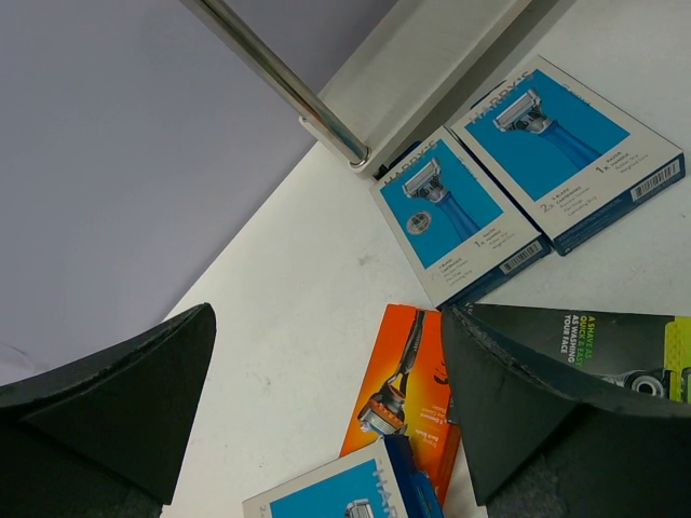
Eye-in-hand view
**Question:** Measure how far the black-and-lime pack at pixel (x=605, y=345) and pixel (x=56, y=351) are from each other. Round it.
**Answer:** 78 cm

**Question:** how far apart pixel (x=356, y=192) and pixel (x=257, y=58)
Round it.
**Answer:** 23 cm

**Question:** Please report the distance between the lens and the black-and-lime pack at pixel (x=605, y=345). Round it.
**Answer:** 28 cm

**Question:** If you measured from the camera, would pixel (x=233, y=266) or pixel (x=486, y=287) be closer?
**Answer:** pixel (x=486, y=287)

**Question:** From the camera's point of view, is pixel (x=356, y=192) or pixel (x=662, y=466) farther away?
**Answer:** pixel (x=356, y=192)

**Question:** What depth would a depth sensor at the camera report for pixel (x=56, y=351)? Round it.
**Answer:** 70 cm

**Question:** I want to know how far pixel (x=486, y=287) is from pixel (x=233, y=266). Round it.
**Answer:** 43 cm

